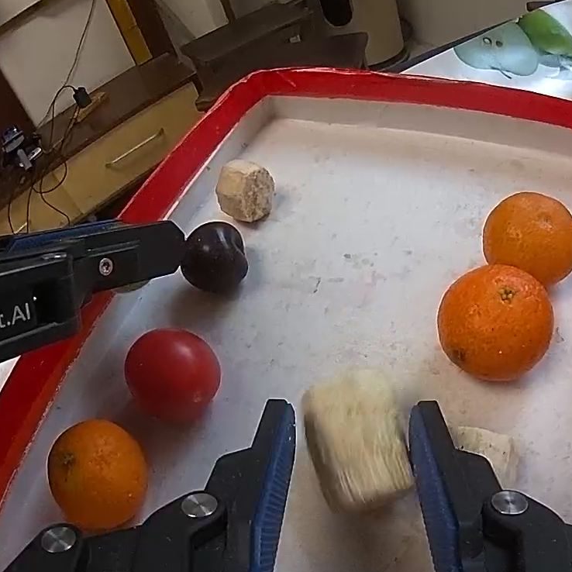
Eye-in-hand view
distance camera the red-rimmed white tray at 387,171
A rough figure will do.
9 inches.

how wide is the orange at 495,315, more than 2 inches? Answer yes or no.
No.

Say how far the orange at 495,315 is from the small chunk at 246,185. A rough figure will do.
5 inches.

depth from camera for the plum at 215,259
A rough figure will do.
7 inches.

